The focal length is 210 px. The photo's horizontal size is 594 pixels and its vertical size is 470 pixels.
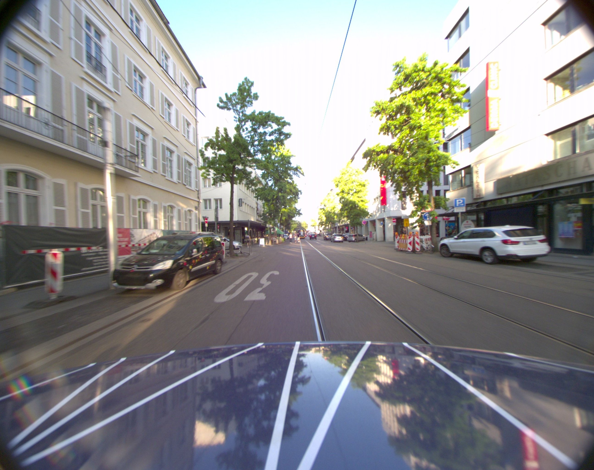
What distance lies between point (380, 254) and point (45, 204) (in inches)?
684

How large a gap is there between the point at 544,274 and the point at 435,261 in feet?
14.7

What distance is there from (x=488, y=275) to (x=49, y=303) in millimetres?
13554

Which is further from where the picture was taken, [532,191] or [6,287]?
[532,191]

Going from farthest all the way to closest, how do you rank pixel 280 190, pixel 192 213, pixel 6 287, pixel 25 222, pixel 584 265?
1. pixel 280 190
2. pixel 192 213
3. pixel 584 265
4. pixel 25 222
5. pixel 6 287

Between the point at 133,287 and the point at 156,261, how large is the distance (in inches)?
39.8

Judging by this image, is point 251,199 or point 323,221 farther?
point 323,221

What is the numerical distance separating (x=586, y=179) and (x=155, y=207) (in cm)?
2306

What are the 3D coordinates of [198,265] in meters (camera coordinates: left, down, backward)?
(3.59, 1.02, -7.53)

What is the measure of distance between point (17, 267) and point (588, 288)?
16490 mm

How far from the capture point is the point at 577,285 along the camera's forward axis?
6096mm

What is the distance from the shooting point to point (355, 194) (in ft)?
117

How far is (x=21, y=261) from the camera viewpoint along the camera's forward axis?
6248 mm

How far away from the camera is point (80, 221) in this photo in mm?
8715

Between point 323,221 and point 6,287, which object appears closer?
point 6,287

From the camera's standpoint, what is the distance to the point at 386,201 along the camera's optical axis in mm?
31476

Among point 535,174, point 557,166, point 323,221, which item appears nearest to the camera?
point 557,166

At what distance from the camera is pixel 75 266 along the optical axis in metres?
7.80

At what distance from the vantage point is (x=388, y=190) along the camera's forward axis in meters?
31.1

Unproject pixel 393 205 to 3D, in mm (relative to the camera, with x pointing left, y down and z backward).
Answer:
(-13982, -4577, -30575)

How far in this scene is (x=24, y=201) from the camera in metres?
7.18

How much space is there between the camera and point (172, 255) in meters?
8.00

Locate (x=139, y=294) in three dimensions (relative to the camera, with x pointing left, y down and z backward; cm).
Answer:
(424, 151, -558)
